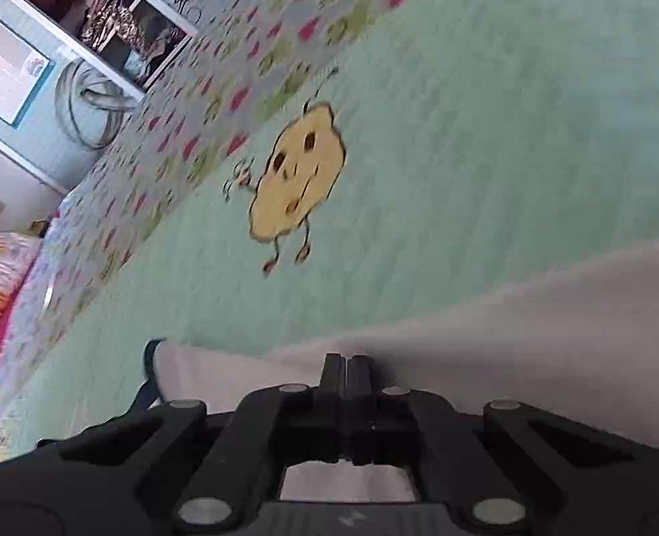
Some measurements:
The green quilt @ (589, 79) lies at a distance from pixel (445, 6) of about 13 centimeters.
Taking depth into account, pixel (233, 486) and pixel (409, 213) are 12 centimeters apart.
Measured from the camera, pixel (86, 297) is 50 centimeters away.
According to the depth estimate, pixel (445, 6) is 23 centimeters from the camera.
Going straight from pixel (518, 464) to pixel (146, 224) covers 44 centimeters.
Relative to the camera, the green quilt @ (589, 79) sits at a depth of 14 centimeters.
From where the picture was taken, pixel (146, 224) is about 46 centimeters away.
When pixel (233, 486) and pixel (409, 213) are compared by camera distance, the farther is pixel (409, 213).
